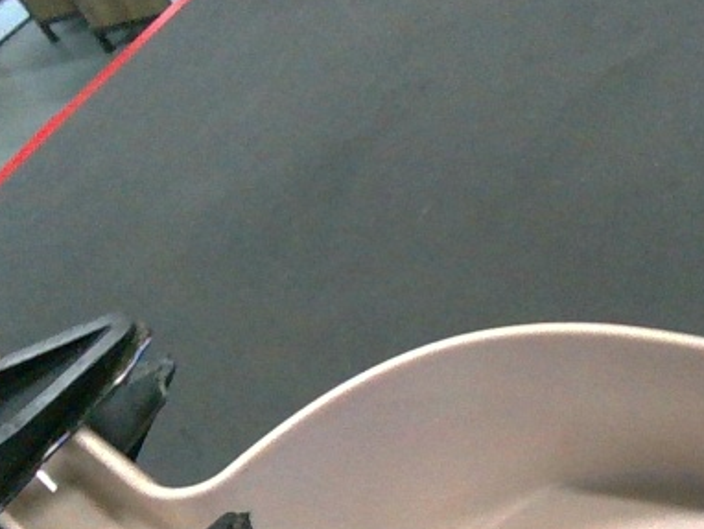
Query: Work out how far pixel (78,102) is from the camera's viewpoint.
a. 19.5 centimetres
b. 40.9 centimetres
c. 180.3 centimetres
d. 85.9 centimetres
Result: d.
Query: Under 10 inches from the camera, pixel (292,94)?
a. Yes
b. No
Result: b.
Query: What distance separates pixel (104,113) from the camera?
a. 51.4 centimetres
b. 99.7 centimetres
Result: b.
